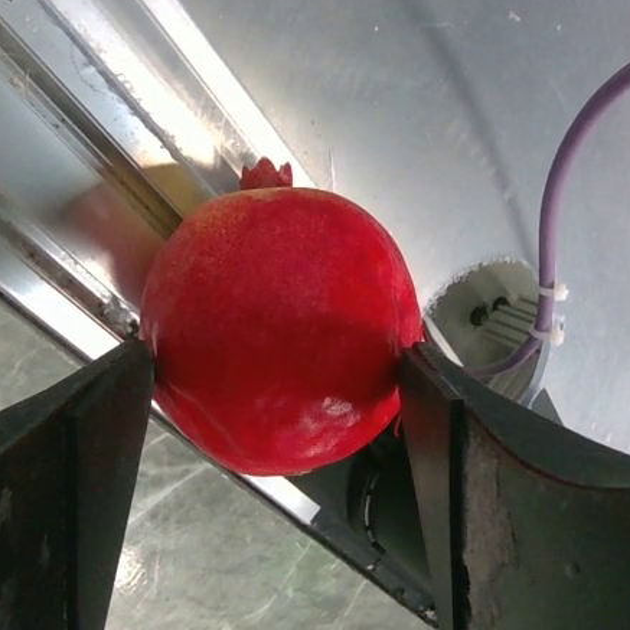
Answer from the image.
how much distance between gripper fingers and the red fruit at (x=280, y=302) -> 0.020 m
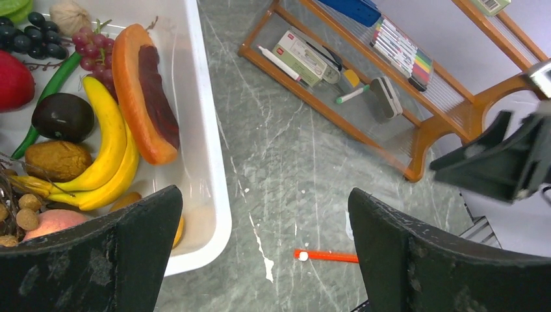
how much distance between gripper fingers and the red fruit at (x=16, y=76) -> 0.362 m
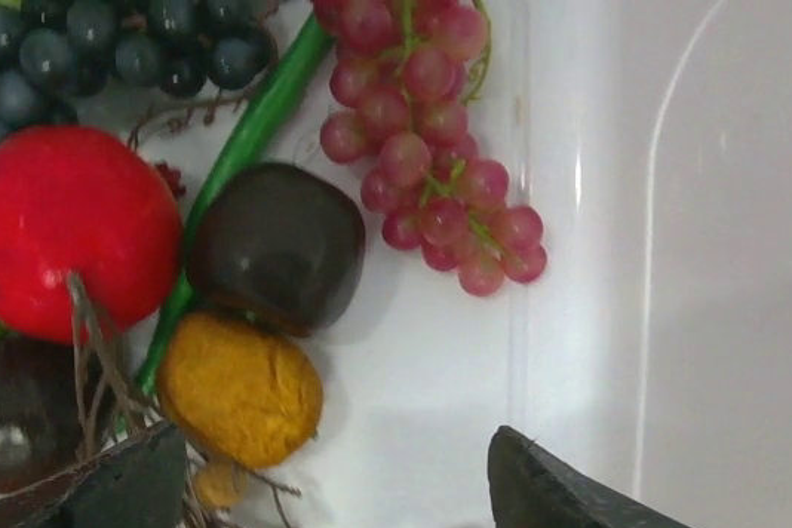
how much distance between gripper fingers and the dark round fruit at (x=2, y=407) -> 0.137 m
